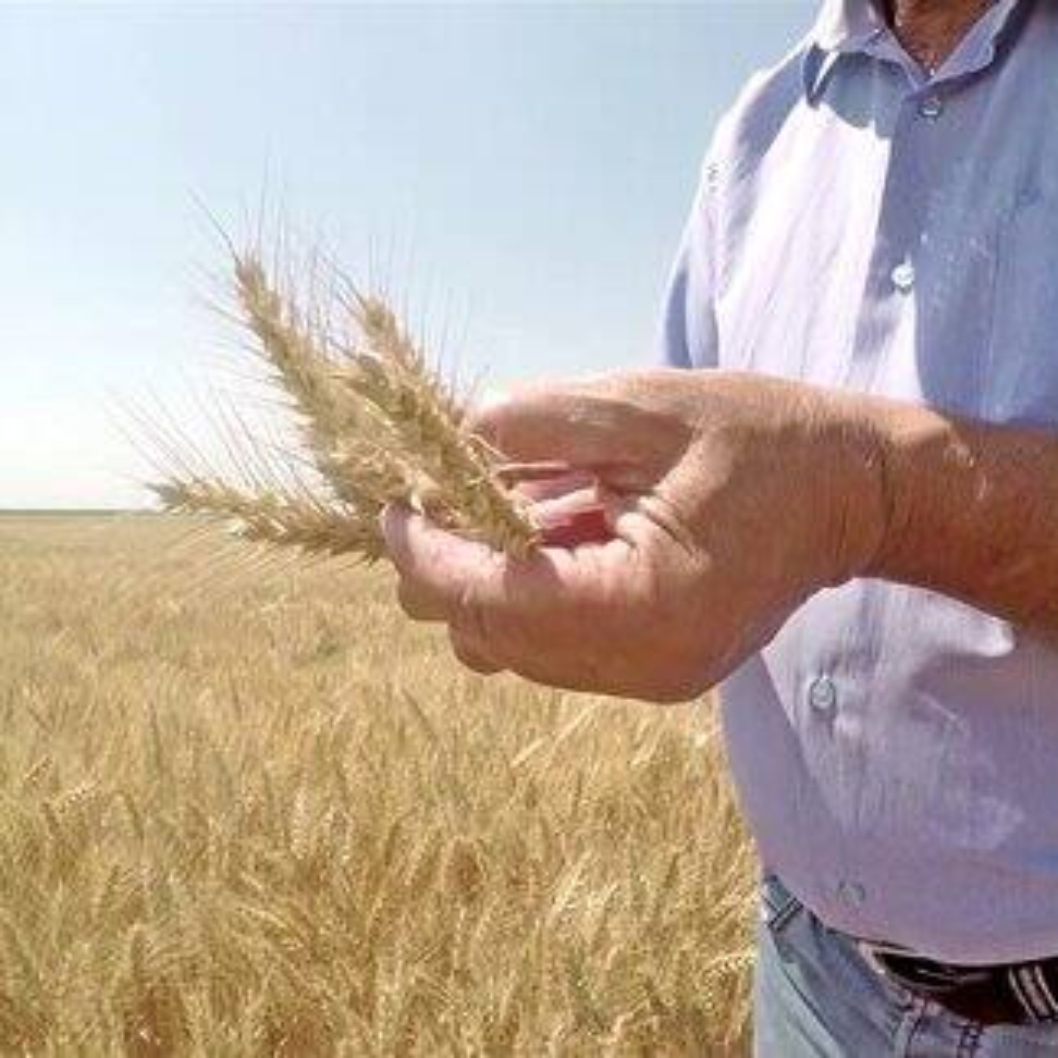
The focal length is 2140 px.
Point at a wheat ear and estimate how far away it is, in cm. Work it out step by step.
Position in the image: (275, 517)
Opposite edges: (151, 488), (383, 546)
Apparent span = √((383 − 151)² + (546 − 488)²) = 239 px
Physical span ≈ 9.0 cm
Depth = focal length × physical span / apparent span = 2140 × 9.0 / 239 = 80.6 cm
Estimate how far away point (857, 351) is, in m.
0.874
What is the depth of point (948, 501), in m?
0.735
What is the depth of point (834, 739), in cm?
86.6
